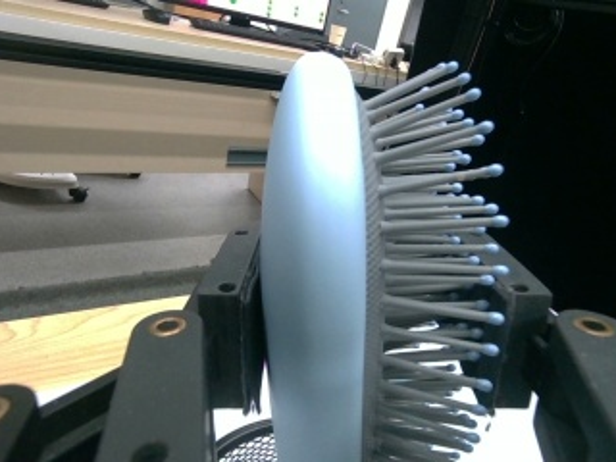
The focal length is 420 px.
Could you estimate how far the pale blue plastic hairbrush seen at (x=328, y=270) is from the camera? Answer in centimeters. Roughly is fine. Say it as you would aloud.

seven centimetres

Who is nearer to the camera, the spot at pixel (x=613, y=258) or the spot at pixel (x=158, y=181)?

the spot at pixel (x=613, y=258)

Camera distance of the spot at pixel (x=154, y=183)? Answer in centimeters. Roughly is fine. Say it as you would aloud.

one hundred ninety-four centimetres

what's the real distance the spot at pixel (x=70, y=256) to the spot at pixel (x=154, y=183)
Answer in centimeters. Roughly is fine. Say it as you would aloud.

sixty-six centimetres

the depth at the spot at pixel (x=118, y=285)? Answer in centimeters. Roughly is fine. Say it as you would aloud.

one hundred thirty centimetres

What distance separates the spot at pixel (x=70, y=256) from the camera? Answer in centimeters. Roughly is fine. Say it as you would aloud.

one hundred thirty-six centimetres

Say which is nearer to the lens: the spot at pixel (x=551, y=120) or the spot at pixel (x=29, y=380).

the spot at pixel (x=29, y=380)

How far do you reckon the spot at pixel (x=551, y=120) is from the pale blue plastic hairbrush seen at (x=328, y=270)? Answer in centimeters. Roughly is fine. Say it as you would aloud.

one hundred thirty-five centimetres

